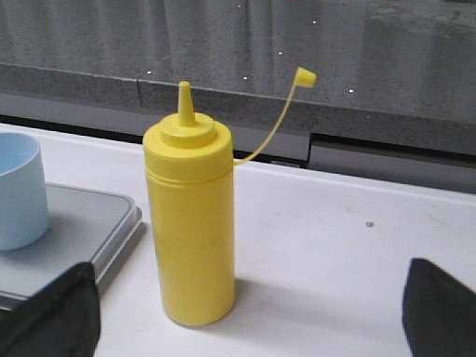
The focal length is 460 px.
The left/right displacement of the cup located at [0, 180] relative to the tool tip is 196 millimeters left.
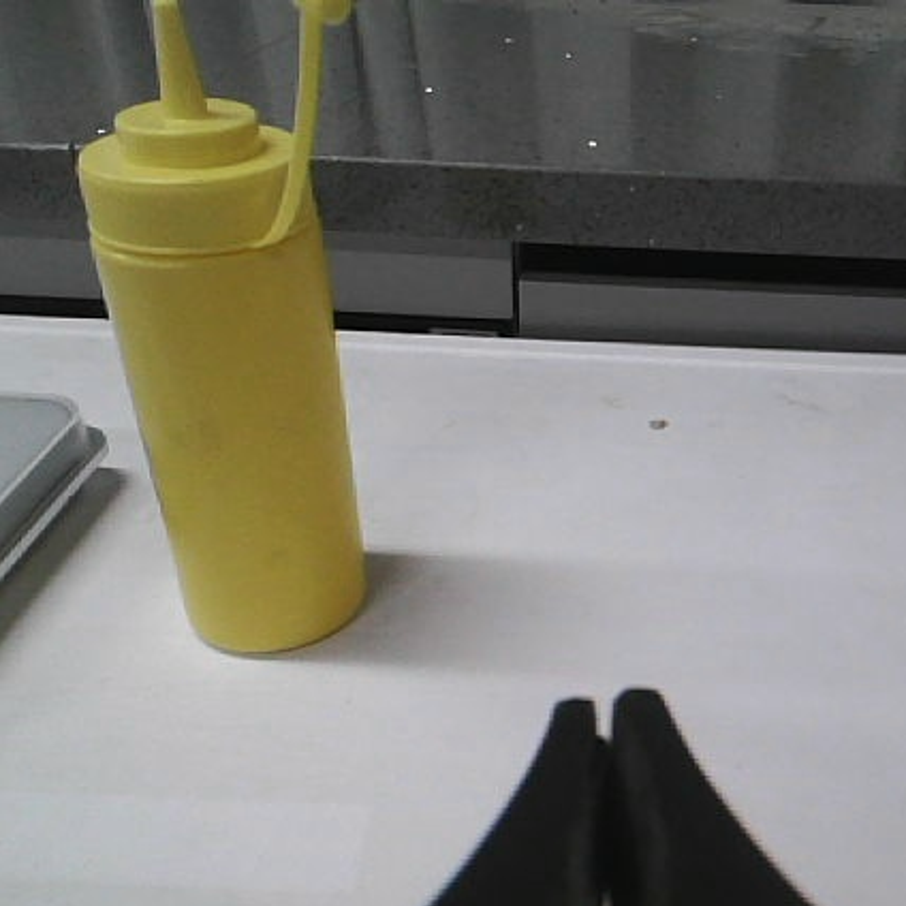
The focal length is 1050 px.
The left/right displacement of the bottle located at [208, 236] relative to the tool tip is 110 millimeters left.
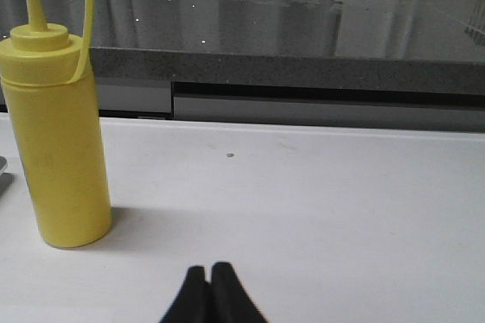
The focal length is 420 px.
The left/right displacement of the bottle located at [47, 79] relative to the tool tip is 110 millimeters left.
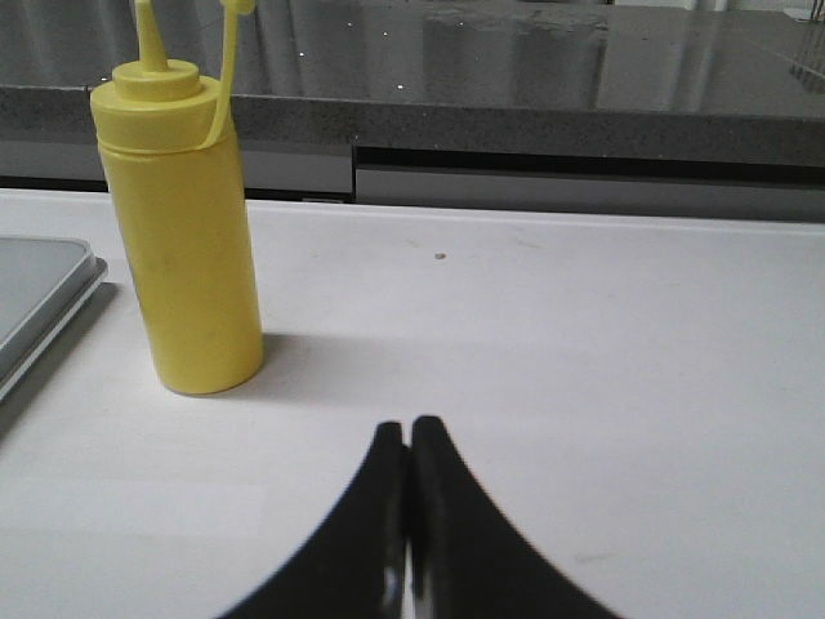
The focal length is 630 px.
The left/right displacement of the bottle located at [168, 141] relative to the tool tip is 110 millimeters left.
